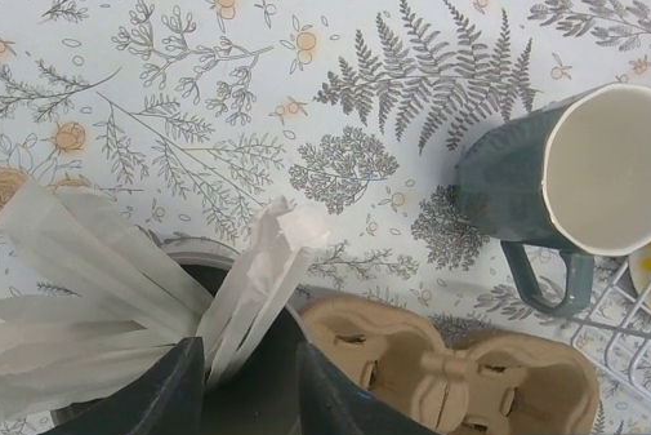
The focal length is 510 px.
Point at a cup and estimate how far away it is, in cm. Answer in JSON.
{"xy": [574, 177], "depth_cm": 26.1}
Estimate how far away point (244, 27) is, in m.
0.33
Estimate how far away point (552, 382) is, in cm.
33.7
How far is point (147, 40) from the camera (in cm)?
32.3
